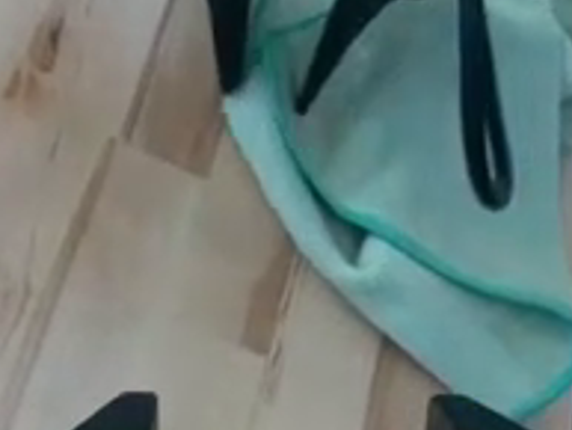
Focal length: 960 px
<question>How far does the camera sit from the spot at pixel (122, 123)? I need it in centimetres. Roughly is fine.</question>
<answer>39 cm.</answer>
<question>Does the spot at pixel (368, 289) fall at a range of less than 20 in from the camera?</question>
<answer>Yep.</answer>
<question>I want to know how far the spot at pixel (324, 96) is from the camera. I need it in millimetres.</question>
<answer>415 mm.</answer>
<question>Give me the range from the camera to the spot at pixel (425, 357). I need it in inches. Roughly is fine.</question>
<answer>15 in.</answer>
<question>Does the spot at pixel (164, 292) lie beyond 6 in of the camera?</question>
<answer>Yep.</answer>
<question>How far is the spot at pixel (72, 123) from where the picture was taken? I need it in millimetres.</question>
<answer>382 mm.</answer>
